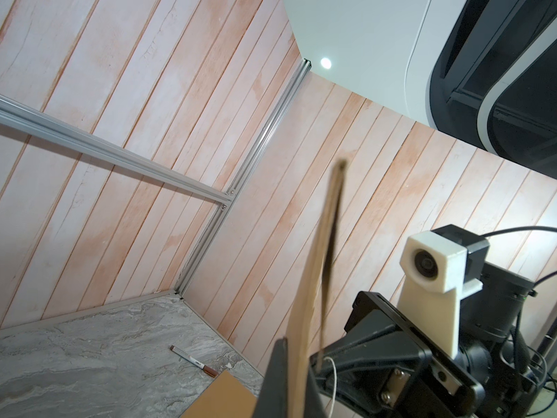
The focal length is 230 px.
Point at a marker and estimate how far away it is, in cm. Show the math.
Position in the image: (177, 350)
Edge pixels: (171, 345), (216, 376)
Size in the image = √((216 − 171)² + (376 − 345)²) = 55 px
Physical size ≈ 14.0 cm
Distance = focal length × physical size ÷ size in the image = 230 × 14.0 ÷ 55 = 58.5 cm
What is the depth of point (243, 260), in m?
0.86
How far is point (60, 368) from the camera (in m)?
0.43
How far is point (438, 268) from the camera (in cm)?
15.7
